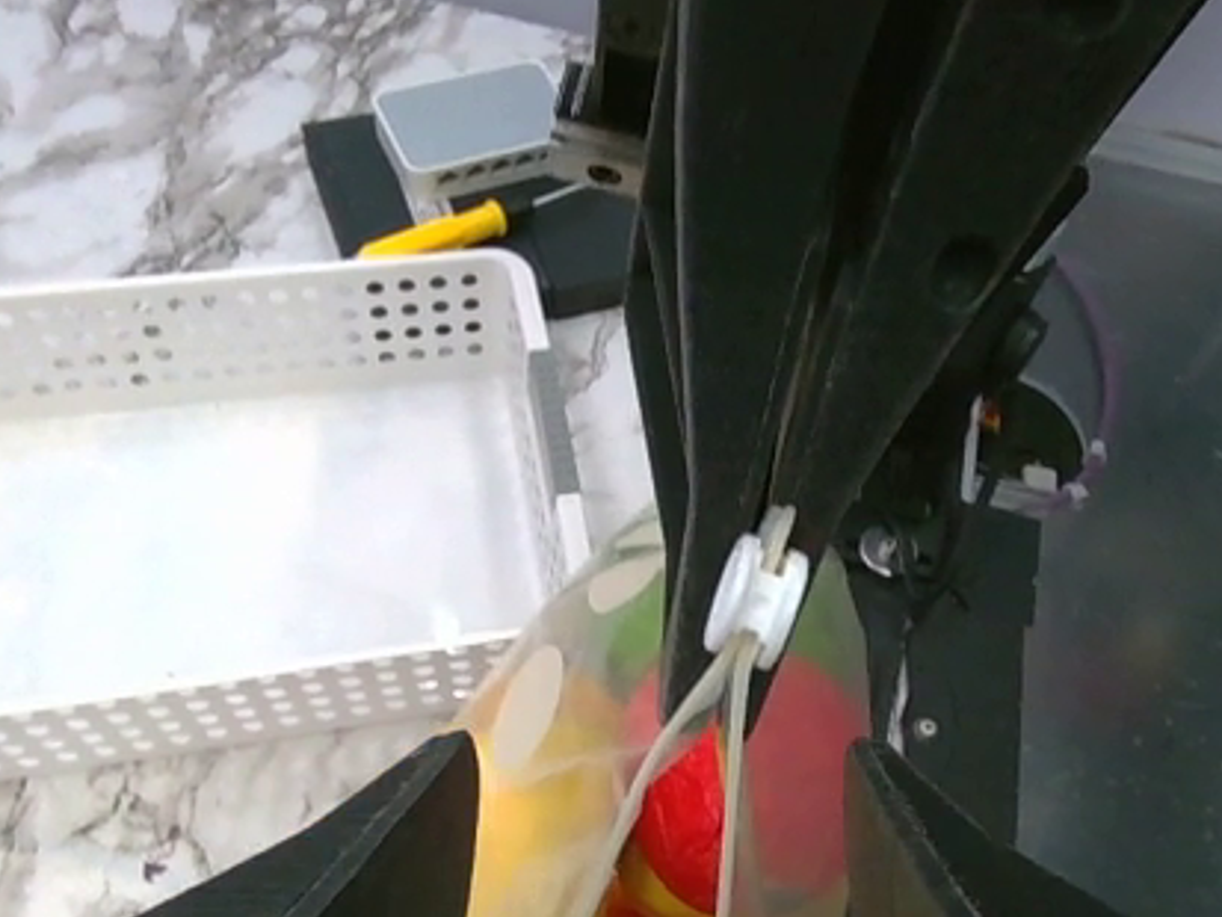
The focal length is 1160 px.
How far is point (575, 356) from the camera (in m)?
0.637
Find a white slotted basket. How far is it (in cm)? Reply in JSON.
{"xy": [140, 516], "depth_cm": 55.5}
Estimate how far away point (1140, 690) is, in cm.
58.0
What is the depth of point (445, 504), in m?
0.580
